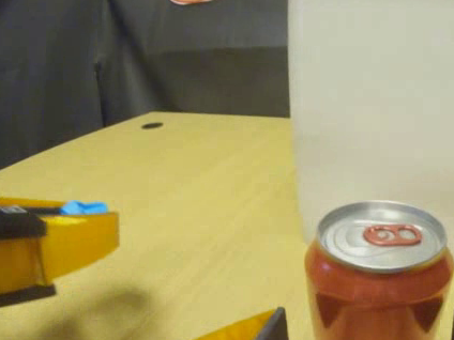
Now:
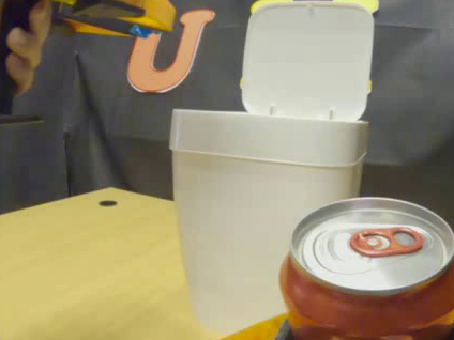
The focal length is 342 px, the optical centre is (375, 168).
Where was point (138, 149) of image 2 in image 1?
[182, 63]
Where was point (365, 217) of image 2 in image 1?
moved
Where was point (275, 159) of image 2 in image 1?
out of view
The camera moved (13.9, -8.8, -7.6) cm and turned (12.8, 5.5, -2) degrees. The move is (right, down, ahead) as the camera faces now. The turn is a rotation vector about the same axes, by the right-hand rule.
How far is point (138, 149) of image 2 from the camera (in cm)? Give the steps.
In image 1: (182, 63)
Lens distortion: too large to triangulate
Depth by eye ≈ 86.1 cm
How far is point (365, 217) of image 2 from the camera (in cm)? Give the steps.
In image 1: it moved, so can't triangulate
Depth by eye ≈ 12.4 cm
